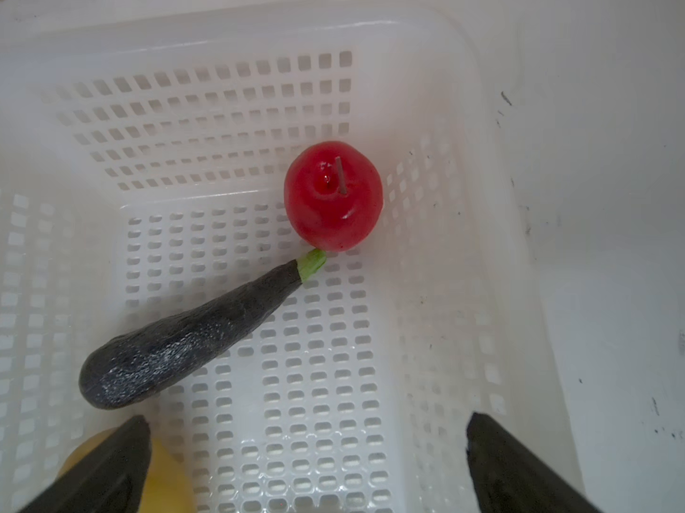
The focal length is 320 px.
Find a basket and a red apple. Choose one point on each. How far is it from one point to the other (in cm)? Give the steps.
Basket: at (237, 124), depth ≈ 18.9 cm
Red apple: at (332, 196), depth ≈ 18.2 cm
Difference across the image ≈ 7.0 cm
Depth difference = 18.9 - 18.2 = 0.7 cm
Straight-line distance = √(difference across the image² + depth difference²) = √(7.0² + 0.7²) = 7.0 cm
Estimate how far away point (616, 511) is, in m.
0.189
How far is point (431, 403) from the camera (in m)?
0.170
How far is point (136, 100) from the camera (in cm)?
16.9
